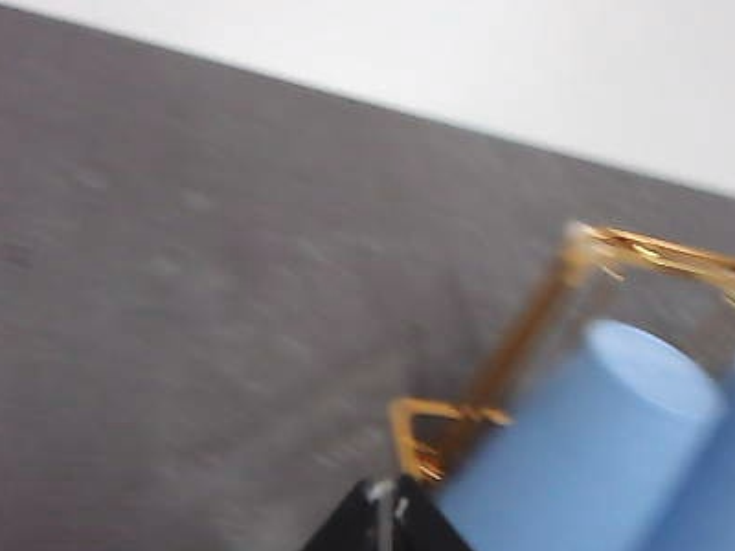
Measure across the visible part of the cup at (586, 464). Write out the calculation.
Actual size: about 7.2 cm
Opposite edges: (518, 401), (652, 524)
Size in pixels = sqrt((652 - 518)^2 + (524 - 401)^2) = 182 px
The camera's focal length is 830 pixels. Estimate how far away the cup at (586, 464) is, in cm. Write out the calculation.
Distance = focal length * actual size / size in pixels = 830 * 7.2 / 182 = 32.8 cm
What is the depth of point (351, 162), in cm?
65.6
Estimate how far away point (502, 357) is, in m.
0.373
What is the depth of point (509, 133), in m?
0.786
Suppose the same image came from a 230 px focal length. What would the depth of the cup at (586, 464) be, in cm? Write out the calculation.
Distance = focal length * actual size / size in pixels = 230 * 7.2 / 182 = 9.1 cm
